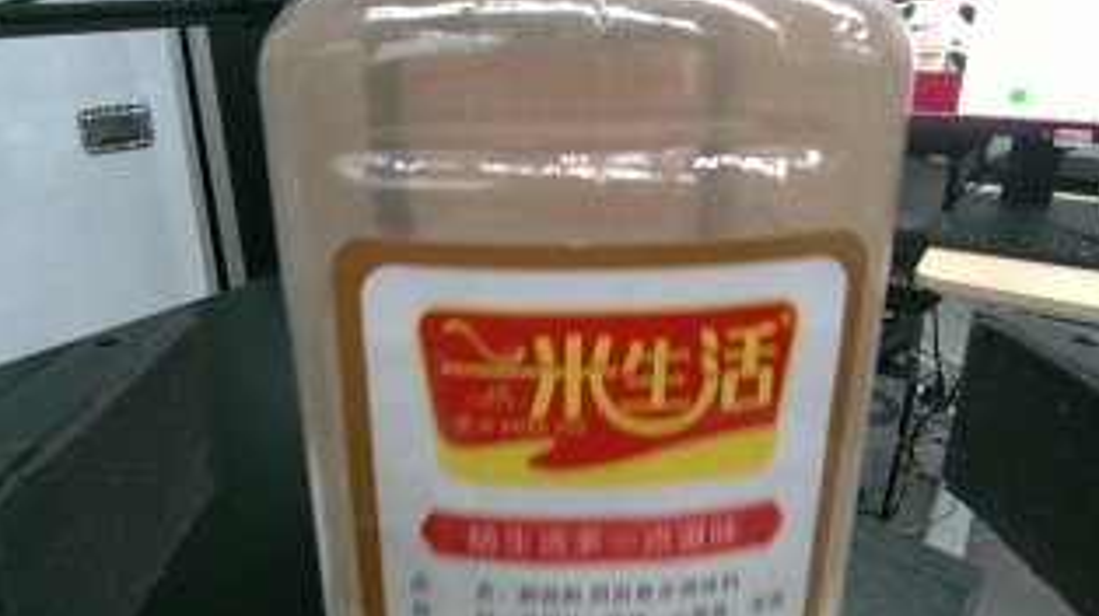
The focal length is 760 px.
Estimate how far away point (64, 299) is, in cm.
175.7
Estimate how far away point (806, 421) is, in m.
0.084
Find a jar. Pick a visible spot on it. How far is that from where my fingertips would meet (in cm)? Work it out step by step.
Where the fingertips would meet: pixel (566, 333), depth ≈ 11.2 cm
Jar: pixel (586, 75), depth ≈ 7.3 cm
Ahead = object depth - fingertip depth = 7.3 - 11.2 = -3.9 cm
Right of the fingertips ≈ -0.1 cm
Down from the fingertips ≈ -2.7 cm
Distance = sqrt(ahead^2 + right^2 + down^2) = sqrt((-3.9)^2 + (-0.1)^2 + (-2.7)^2) = 4.7 cm
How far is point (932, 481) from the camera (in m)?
1.676
